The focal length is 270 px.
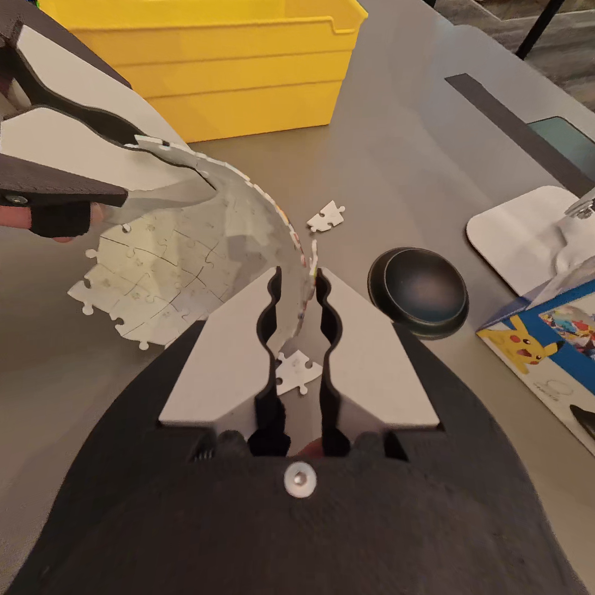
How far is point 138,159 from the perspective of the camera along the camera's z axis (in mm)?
131

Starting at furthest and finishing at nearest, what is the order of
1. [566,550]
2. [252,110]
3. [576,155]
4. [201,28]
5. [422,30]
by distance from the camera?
1. [422,30]
2. [576,155]
3. [252,110]
4. [201,28]
5. [566,550]

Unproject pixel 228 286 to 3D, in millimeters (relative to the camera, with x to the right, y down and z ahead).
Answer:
(-49, -8, 190)

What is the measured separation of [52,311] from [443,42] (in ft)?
2.21

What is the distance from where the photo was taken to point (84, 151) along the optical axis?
115 mm

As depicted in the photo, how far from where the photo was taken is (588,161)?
34.4 cm

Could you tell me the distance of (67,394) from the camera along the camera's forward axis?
17.9cm

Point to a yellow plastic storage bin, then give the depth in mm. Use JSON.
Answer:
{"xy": [222, 81], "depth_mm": 245}

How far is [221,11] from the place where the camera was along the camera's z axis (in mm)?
344

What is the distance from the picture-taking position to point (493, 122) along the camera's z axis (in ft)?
1.19

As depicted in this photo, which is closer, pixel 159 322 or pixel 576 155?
pixel 159 322

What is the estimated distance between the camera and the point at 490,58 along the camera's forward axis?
17.36 inches

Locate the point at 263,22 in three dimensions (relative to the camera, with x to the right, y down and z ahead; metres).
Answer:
(-0.027, -0.220, 0.213)

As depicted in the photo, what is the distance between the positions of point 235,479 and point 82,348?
0.20 metres

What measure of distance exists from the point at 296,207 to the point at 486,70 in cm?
43.6

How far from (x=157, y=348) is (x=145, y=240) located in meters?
0.08

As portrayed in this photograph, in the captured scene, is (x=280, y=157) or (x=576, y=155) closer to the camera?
(x=280, y=157)

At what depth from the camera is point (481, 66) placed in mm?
429
